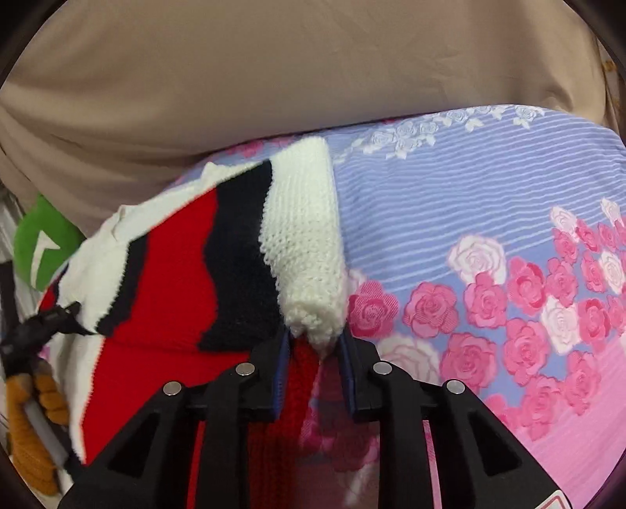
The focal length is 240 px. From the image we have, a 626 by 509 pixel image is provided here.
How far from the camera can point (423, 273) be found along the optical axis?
0.102 meters

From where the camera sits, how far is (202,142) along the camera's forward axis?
0.250m

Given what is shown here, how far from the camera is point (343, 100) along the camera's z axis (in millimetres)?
198

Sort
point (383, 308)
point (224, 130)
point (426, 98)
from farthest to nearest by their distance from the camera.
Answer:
point (224, 130)
point (426, 98)
point (383, 308)

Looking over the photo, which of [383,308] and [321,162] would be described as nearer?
[383,308]

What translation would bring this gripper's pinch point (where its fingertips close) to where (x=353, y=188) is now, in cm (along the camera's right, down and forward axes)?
(2.3, -8.2, 1.4)

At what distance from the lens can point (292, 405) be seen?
3.47 inches

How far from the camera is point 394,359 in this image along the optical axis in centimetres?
8.9

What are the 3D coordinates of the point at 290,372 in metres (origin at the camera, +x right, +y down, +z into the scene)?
(-0.010, 0.046, 0.093)

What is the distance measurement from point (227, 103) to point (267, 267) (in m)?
0.193

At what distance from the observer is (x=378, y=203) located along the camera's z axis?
5.14 inches

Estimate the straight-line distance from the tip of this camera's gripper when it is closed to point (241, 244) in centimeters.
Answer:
6.6

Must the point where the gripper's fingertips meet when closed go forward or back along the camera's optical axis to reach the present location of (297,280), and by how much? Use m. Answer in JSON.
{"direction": "back", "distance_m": 0.023}

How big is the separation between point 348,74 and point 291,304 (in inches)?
8.20

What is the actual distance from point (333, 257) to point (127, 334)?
163 mm

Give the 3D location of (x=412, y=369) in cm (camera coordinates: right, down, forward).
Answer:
(3.9, 4.2, 8.4)

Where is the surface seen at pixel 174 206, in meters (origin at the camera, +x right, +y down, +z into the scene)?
(-0.137, -0.054, 0.205)

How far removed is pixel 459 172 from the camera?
12.2cm

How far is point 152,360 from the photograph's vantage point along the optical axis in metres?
0.122

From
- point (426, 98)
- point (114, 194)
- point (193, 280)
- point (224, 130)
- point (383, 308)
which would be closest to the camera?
point (383, 308)

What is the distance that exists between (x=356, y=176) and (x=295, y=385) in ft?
0.409

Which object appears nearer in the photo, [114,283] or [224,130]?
[114,283]

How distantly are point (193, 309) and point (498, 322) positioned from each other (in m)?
0.161

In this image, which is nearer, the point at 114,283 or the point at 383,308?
the point at 383,308

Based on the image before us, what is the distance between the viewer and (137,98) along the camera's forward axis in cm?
16.8

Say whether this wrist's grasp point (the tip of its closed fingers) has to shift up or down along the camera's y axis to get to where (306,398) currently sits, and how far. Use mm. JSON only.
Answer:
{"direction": "down", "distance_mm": 21}

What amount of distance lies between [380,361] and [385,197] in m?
0.090
